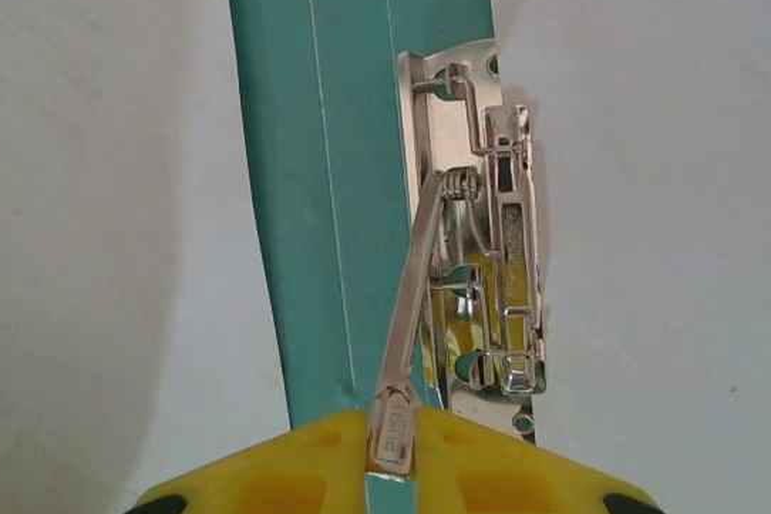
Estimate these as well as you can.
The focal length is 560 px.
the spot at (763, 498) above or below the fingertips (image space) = Below
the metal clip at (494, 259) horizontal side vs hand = Right
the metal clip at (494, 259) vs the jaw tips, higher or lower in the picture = Higher
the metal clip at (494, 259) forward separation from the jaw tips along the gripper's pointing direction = 5 centimetres
